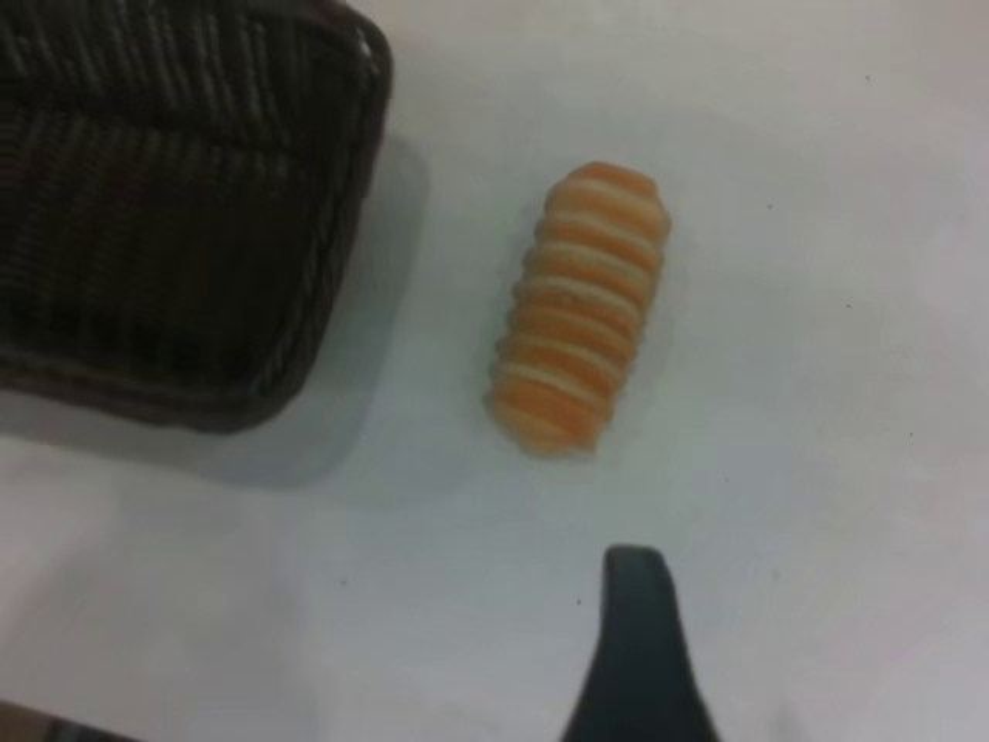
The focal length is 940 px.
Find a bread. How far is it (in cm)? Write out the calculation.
Location: (581, 305)
Endpoints: (534, 452), (623, 169)
Span in the image = √((623 − 534)² + (452 − 169)²) = 297 px
True span ≈ 14.3 cm
Distance from the camera = focal length × true span / span in the image = 940 × 14.3 / 297 = 45.3 cm
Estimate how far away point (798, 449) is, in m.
0.434
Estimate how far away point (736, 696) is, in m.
0.398
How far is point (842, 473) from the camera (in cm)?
42.8
